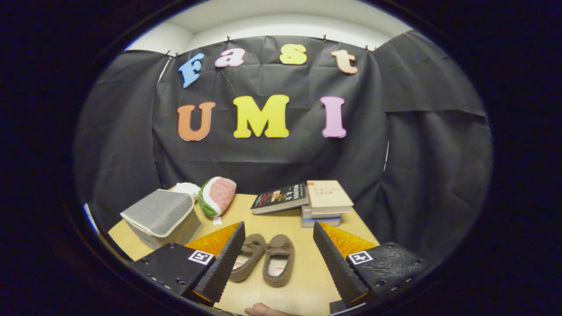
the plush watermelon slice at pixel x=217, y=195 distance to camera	21.6 inches.
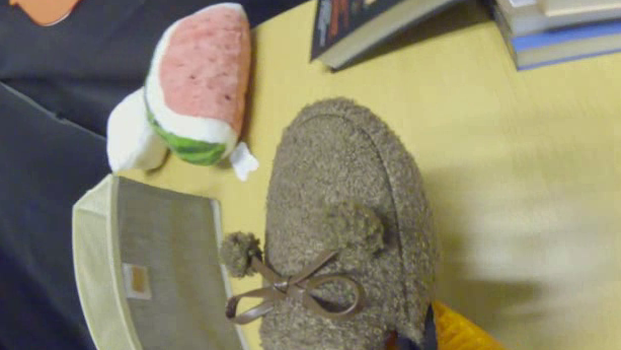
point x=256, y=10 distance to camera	25.1 inches.
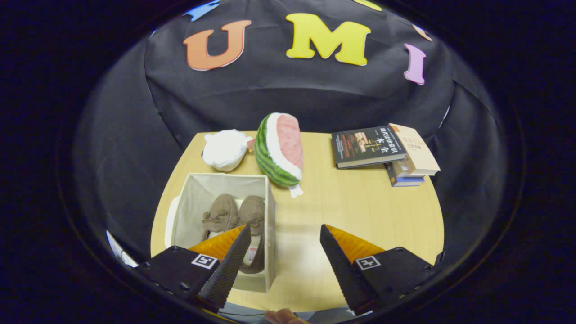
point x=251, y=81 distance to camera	20.4 inches.
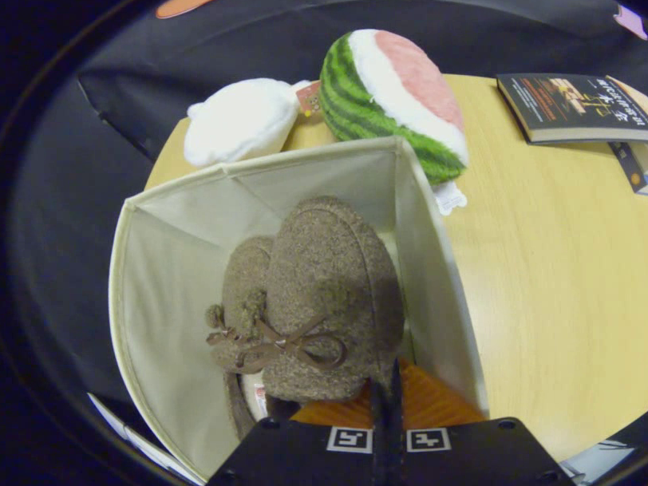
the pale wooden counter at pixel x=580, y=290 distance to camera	7.0 inches.
